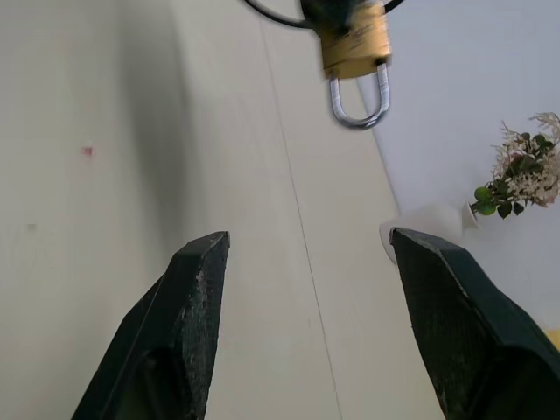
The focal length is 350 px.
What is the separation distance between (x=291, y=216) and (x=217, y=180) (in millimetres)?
107

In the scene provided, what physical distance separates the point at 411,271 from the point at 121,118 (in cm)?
22.3

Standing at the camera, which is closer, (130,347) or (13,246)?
(130,347)

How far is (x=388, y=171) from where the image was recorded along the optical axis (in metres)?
0.669

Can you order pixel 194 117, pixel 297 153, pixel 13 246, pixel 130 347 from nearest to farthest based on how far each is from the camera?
pixel 130 347
pixel 13 246
pixel 194 117
pixel 297 153

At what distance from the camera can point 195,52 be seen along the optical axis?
0.350 metres

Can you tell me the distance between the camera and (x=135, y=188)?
226 millimetres

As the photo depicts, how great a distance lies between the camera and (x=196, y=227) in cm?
25.6

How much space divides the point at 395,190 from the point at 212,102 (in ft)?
1.445

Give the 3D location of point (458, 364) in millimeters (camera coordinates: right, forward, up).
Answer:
(36, 67, -30)

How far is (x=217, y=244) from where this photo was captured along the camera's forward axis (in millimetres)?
89

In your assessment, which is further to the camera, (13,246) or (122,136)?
(122,136)

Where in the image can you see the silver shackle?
[360, 96]

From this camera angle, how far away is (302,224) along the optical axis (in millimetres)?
381

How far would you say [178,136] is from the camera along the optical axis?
282 millimetres

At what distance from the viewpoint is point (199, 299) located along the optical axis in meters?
0.072

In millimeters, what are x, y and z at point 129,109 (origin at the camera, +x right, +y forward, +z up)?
(-107, 249, 73)

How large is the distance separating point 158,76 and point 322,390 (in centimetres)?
30.5
